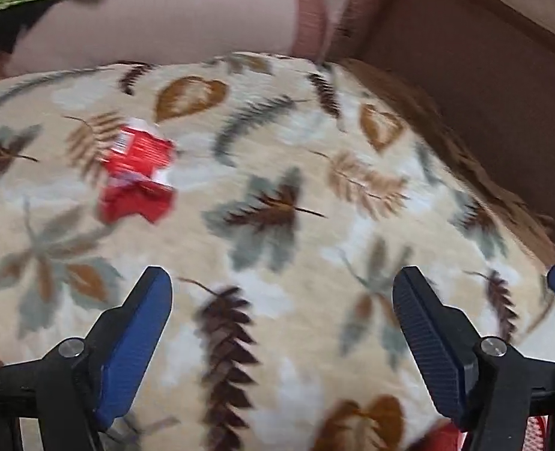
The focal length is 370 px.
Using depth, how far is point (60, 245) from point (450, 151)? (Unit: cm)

66.9 centimetres

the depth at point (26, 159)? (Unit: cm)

38.2 centimetres

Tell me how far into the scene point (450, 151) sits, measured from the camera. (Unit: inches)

26.0 inches

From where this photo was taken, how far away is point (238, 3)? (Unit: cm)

66.5 centimetres

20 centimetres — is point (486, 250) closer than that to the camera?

no

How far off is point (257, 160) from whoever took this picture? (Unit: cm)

51.8 centimetres

